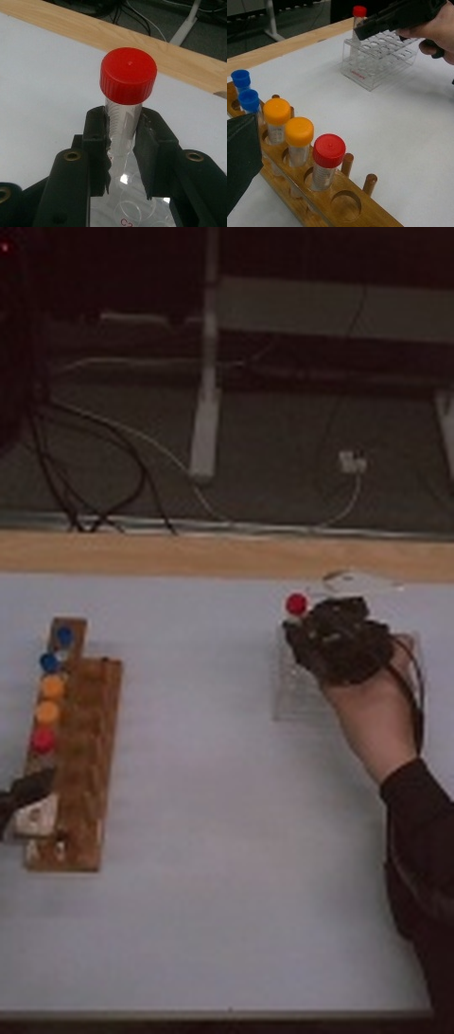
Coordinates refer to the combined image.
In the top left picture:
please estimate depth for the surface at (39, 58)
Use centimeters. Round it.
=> 26 cm.
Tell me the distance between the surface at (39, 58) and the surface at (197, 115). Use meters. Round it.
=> 0.20 m.
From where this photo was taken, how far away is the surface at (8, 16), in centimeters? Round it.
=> 32 cm.
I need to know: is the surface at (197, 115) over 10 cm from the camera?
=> Yes.
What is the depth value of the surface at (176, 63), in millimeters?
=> 307 mm.
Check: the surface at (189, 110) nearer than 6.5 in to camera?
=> No.
